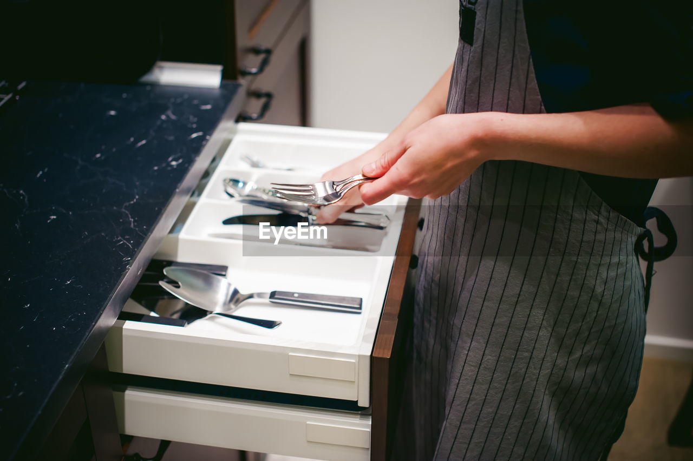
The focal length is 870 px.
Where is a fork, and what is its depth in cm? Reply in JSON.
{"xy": [319, 190], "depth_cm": 102.4}
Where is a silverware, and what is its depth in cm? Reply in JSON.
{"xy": [233, 297], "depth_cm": 112.1}
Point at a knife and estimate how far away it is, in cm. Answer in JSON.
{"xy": [311, 218], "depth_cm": 118.2}
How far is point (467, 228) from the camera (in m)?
1.011
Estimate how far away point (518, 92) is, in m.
0.936
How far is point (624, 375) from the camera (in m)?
1.042
